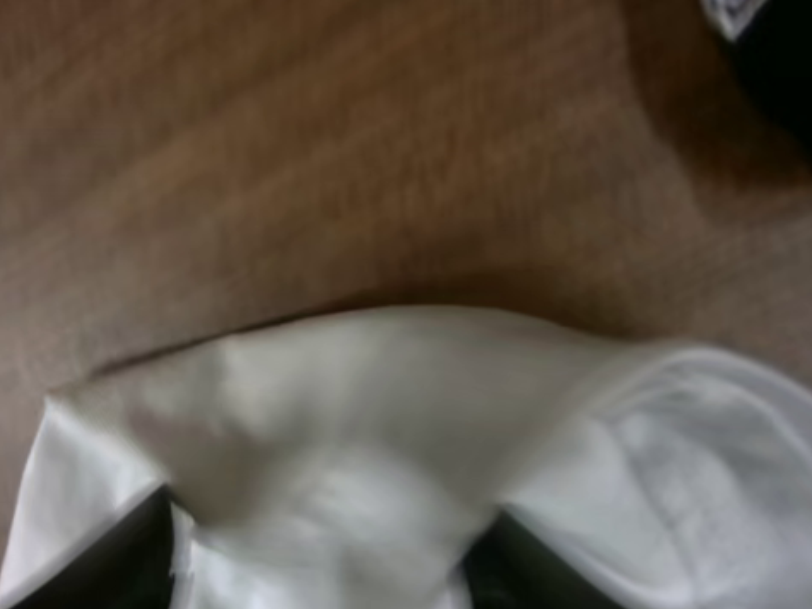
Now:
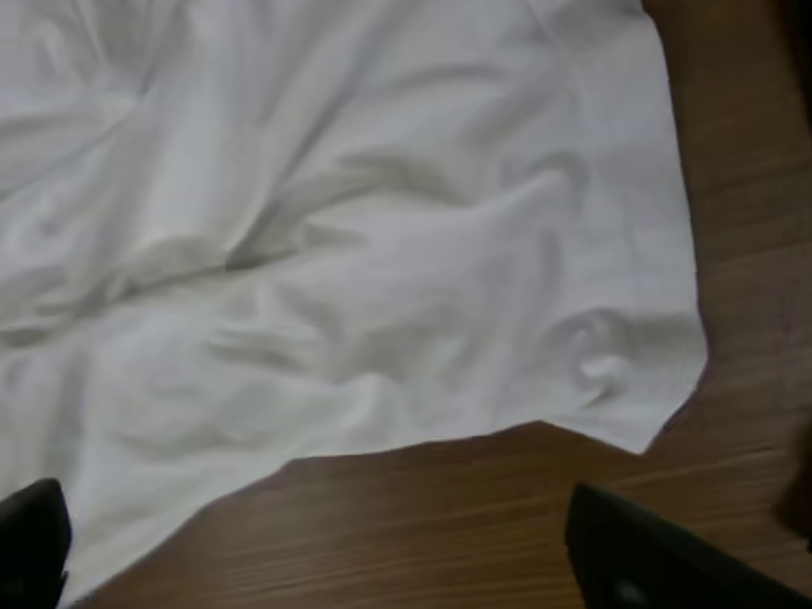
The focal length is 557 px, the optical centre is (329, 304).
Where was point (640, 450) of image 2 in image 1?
out of view
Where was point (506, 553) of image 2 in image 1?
out of view
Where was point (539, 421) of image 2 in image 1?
out of view
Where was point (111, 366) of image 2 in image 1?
out of view
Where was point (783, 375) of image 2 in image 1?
out of view
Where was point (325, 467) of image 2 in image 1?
out of view
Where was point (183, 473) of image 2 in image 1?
out of view
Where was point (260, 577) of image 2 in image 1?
out of view
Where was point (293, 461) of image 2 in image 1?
out of view
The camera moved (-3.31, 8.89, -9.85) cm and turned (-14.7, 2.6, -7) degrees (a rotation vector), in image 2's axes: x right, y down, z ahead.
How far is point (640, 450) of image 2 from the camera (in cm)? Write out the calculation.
Same point in image 1: out of view, so can't triangulate
Estimated depth ≈ 24.4 cm
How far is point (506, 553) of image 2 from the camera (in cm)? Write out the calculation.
Same point in image 1: out of view, so can't triangulate
Estimated depth ≈ 27.7 cm
